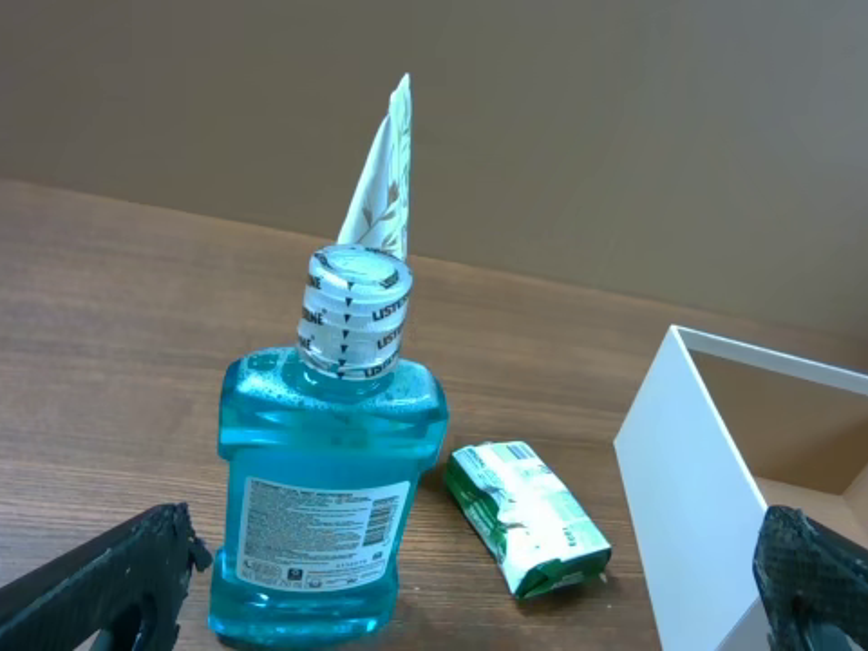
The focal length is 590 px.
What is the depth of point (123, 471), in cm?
29.9
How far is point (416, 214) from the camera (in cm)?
60.3
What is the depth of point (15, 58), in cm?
49.5
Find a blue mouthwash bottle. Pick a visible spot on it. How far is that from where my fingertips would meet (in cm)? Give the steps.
Where the fingertips would meet: at (470, 534), depth ≈ 9.5 cm
Blue mouthwash bottle: at (333, 418), depth ≈ 18.4 cm
Ahead = object depth - fingertip depth = 18.4 - 9.5 = 8.9 cm
Right of the fingertips ≈ -4.4 cm
Down from the fingertips ≈ -0.5 cm
Distance = √(ahead² + right² + down²) = √(8.9² + (-4.4)² + (-0.5)²) = 9.9 cm
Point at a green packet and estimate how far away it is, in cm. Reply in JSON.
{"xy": [550, 548], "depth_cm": 28.5}
